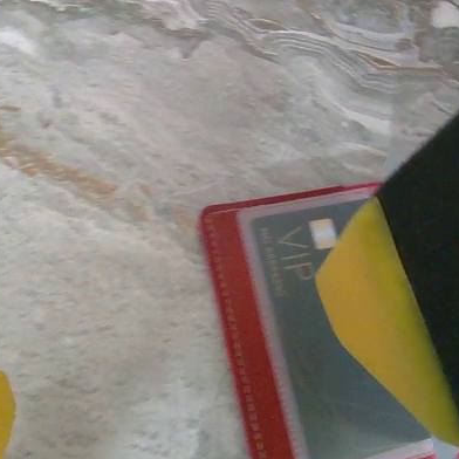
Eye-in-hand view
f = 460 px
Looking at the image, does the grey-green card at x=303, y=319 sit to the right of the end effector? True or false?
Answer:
true
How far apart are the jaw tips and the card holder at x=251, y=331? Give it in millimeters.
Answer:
About 64 mm straight-line.
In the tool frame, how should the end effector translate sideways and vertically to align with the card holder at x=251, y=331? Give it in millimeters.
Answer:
To center the card holder at x=251, y=331 on the tool axis, the gripper moves 4 mm to the right and 29 mm down.
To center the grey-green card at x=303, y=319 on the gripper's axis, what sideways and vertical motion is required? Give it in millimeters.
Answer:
Shift 22 mm to the right and 26 mm down.
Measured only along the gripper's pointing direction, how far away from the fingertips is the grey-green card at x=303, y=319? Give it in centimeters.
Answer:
It's 6.1 cm.
